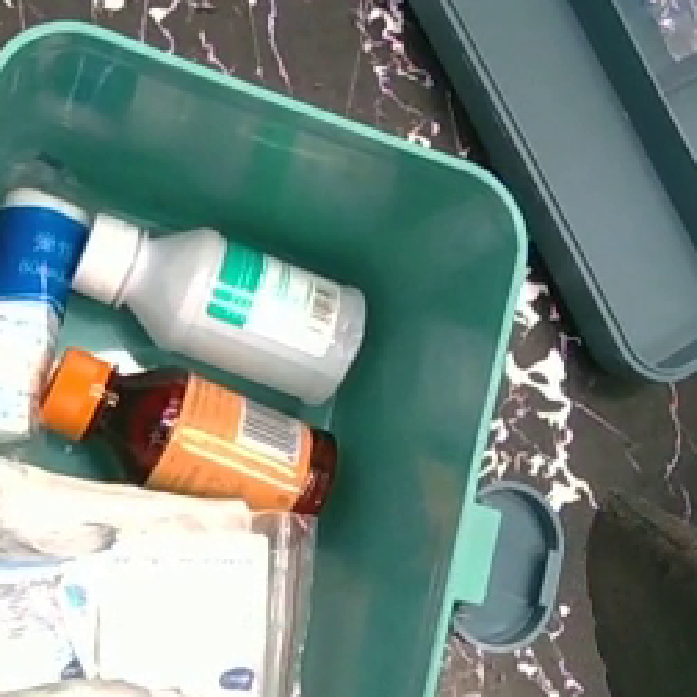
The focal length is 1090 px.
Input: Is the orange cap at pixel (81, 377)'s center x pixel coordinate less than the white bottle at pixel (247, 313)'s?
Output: Yes
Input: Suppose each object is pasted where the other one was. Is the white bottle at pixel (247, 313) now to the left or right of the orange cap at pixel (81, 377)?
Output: Left
